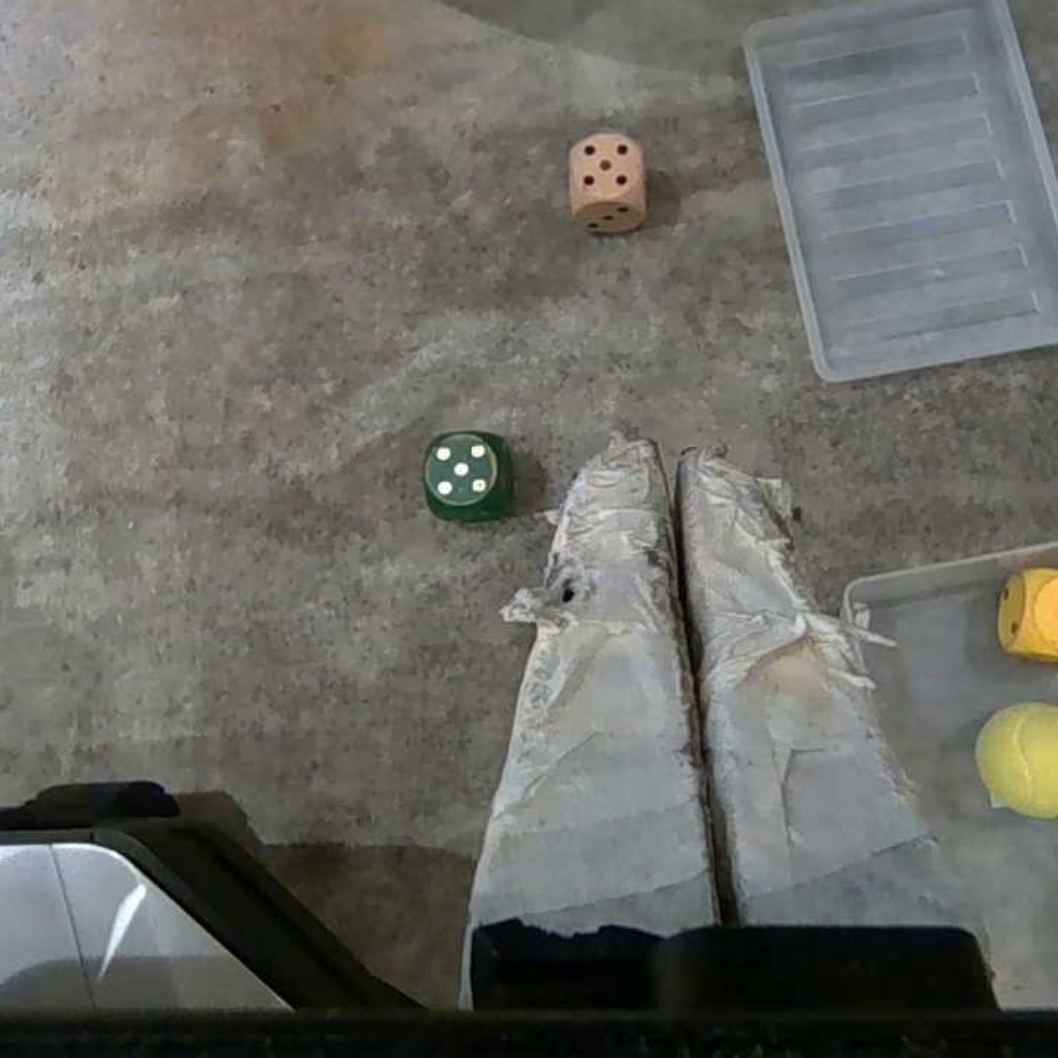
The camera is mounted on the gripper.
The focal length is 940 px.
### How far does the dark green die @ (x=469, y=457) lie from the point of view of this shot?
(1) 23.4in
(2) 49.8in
1

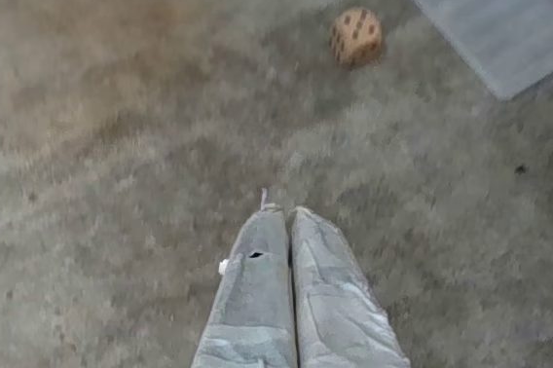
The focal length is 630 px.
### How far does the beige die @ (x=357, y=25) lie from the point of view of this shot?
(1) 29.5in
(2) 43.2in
1

